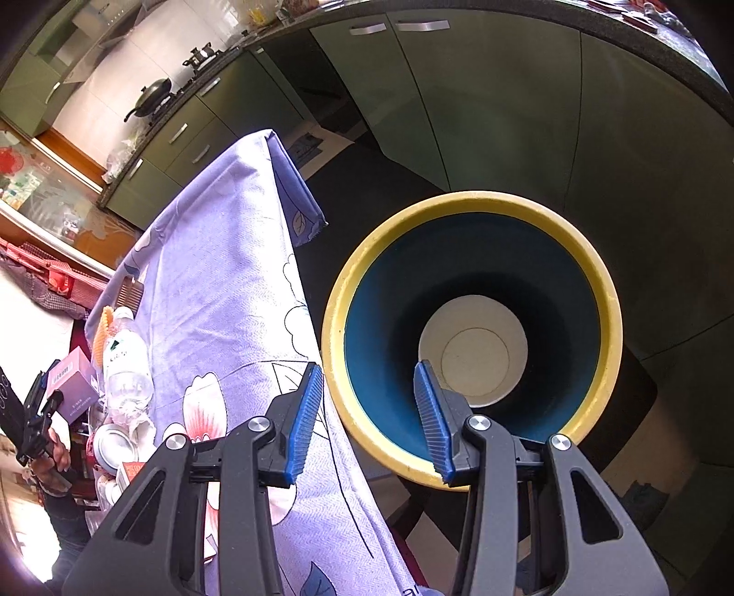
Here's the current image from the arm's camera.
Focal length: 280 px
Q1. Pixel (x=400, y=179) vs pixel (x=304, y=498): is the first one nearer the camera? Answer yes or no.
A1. No.

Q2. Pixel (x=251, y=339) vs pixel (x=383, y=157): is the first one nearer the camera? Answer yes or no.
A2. Yes.

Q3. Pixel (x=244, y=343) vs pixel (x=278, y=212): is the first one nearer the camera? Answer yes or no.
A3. Yes.

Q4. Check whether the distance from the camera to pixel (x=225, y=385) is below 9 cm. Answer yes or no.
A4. No.

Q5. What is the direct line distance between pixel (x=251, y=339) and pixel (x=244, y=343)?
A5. 0.9 cm.

